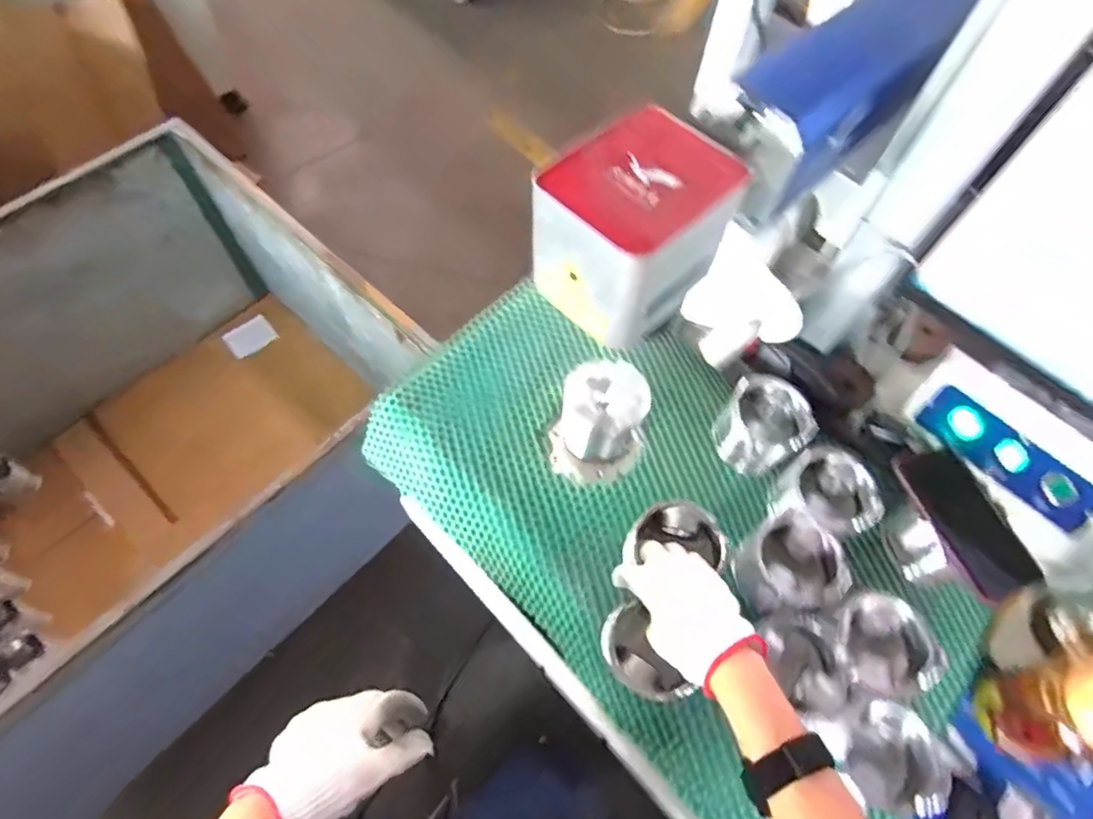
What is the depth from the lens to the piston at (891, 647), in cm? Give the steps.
Edge pixels: (838, 656), (946, 656)
Actual size parallel to the image plane: about 11.0 cm
Apparent size = 946 - 838 = 108 px
Focal length: about 590 px
Distance = focal length * actual size / apparent size = 590 * 11.0 / 108 = 60.1 cm
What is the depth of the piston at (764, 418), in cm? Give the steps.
Edge pixels: (797, 389), (724, 463)
Actual size parallel to the image plane: about 12.7 cm
Apparent size = sqrt((797 - 724)^2 + (463 - 389)^2) = 104 px
Distance = focal length * actual size / apparent size = 590 * 12.7 / 104 = 72.0 cm
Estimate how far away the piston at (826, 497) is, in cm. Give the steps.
Edge pixels: (777, 478), (883, 516)
Actual size parallel to the image plane: about 12.8 cm
Apparent size = sqrt((883 - 777)^2 + (516 - 478)^2) = 113 px
Distance = focal length * actual size / apparent size = 590 * 12.8 / 113 = 66.8 cm
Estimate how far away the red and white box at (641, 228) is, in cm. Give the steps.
Edge pixels: (691, 126), (556, 309)
Actual size parallel to the image plane: about 16.1 cm
Apparent size = sqrt((691 - 556)^2 + (309 - 126)^2) = 227 px
Distance = focal length * actual size / apparent size = 590 * 16.1 / 227 = 41.8 cm
